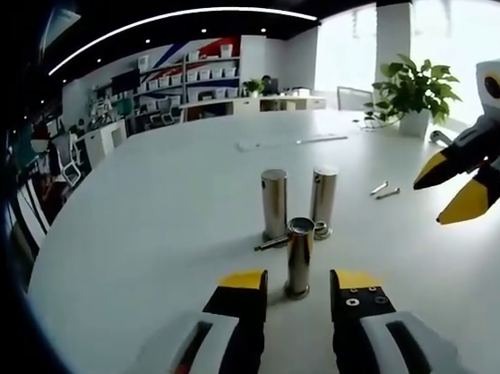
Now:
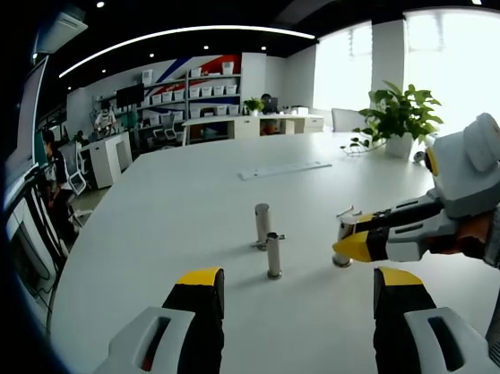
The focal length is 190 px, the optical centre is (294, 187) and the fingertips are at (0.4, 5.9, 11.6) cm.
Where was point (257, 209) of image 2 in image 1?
[265, 178]
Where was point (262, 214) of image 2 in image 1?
[272, 186]
